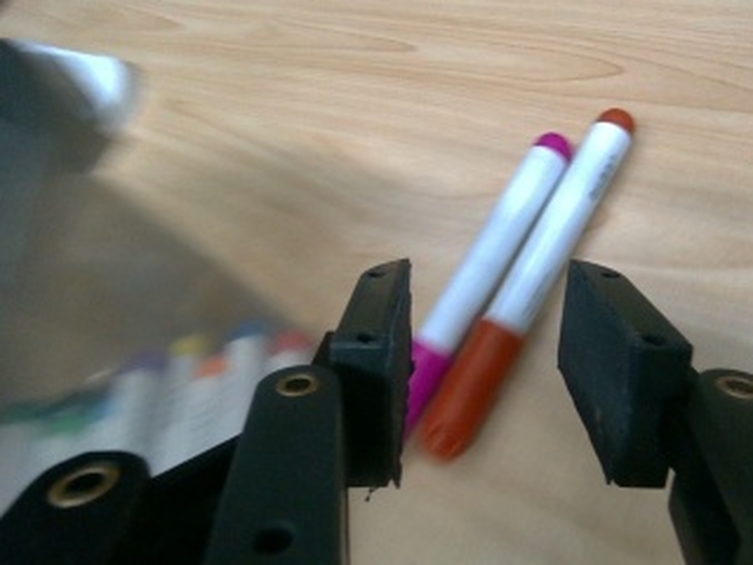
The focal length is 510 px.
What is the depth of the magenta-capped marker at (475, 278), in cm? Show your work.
True size ≈ 1.3 cm
Endpoints: (459, 269), (492, 288)
Apparent size = √((492 − 459)² + (288 − 269)²) = 38 px
Depth = focal length × true size / apparent size = 510 × 1.3 / 38 = 17.4 cm
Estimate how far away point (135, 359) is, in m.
0.219
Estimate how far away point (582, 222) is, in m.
0.170
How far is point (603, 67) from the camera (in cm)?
20.3
